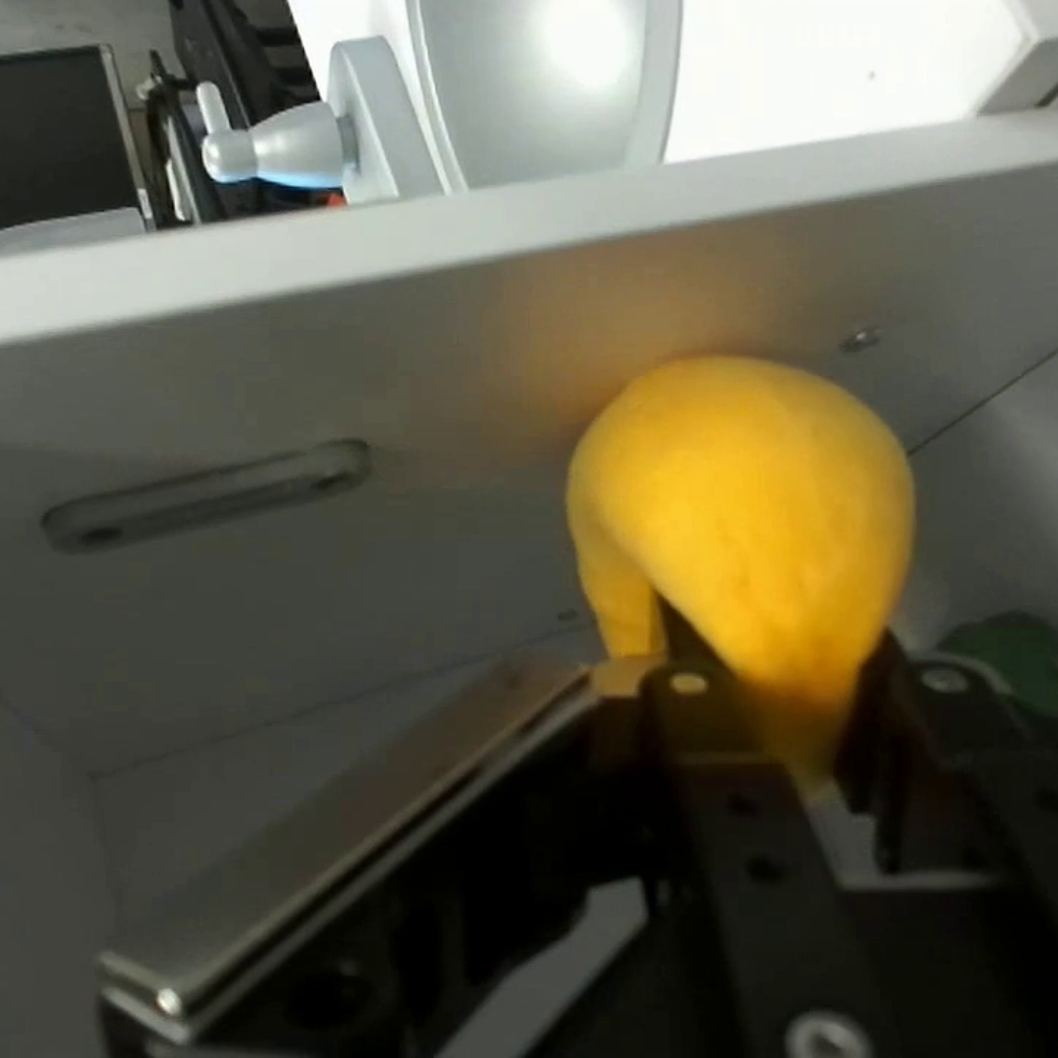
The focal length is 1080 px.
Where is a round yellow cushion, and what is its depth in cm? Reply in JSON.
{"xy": [750, 487], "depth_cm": 14.2}
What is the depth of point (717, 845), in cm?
9.4
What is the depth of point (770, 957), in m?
0.079
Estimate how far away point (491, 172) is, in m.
0.316
